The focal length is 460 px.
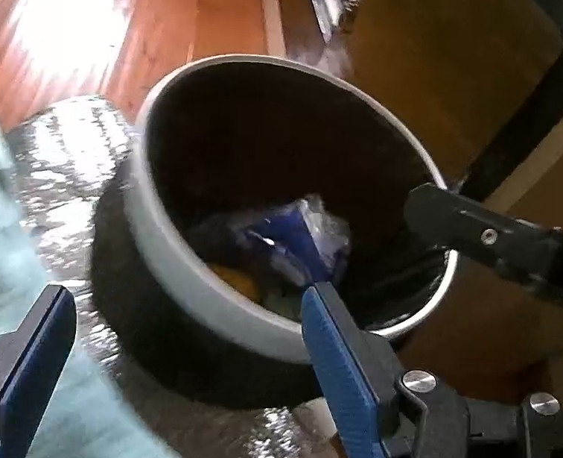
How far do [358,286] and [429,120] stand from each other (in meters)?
0.166

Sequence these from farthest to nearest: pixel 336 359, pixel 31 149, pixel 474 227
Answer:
pixel 31 149 → pixel 474 227 → pixel 336 359

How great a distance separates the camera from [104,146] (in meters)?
0.475

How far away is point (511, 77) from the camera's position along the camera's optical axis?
292 mm

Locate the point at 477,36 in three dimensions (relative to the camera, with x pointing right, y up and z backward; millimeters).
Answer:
(166, 146, -325)

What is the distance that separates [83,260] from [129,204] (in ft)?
0.768

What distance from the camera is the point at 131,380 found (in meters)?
0.374

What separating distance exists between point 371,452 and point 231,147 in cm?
27.3

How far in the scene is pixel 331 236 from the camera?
274mm

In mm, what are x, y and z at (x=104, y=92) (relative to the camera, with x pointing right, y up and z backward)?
(-341, 264, -819)

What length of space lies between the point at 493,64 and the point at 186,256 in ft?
0.894

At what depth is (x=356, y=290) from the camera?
13.02 inches

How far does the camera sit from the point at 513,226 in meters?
0.141

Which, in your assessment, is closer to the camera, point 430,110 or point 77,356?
point 77,356

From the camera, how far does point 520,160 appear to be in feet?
0.981

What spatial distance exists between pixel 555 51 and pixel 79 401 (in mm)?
319

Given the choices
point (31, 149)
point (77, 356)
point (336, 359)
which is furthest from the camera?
point (31, 149)

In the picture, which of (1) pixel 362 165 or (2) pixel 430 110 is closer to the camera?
(1) pixel 362 165

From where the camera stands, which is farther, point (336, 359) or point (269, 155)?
point (269, 155)

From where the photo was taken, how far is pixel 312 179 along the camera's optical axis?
0.359 metres

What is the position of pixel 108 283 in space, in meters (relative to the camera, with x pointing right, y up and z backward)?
(-0.096, -0.032, -0.244)

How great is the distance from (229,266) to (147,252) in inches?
3.27

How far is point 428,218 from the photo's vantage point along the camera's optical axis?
0.552 ft
